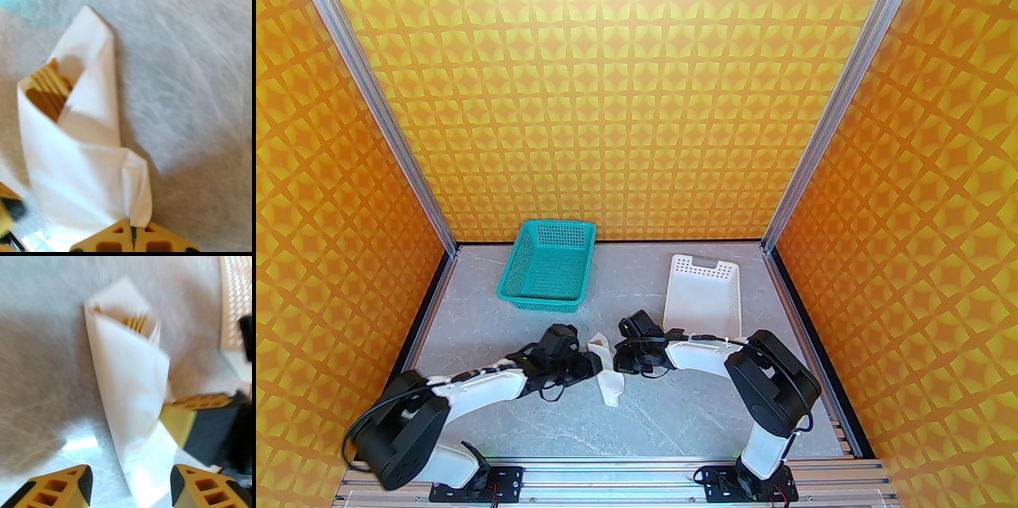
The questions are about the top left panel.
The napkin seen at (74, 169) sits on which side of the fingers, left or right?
It's left for the napkin seen at (74, 169).
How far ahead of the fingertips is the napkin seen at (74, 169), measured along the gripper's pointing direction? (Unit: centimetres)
1.1 centimetres from the fingertips.
